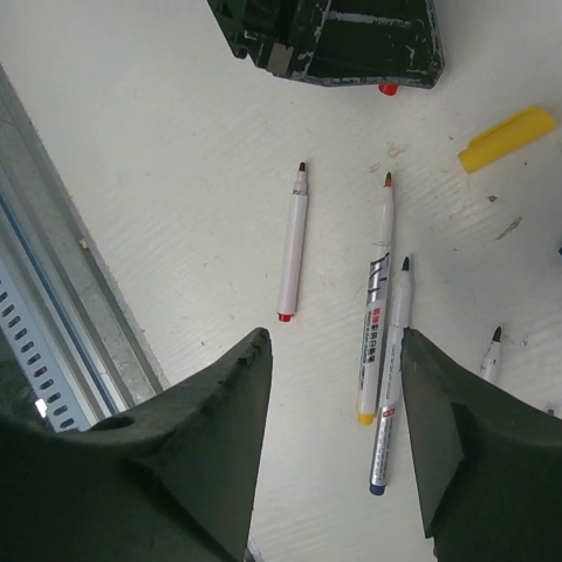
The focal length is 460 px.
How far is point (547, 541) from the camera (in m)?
0.053
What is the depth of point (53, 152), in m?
0.302
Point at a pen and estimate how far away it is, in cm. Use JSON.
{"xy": [390, 398], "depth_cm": 25.0}
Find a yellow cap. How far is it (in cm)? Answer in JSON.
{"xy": [533, 123], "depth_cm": 19.8}
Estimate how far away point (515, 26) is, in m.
0.202
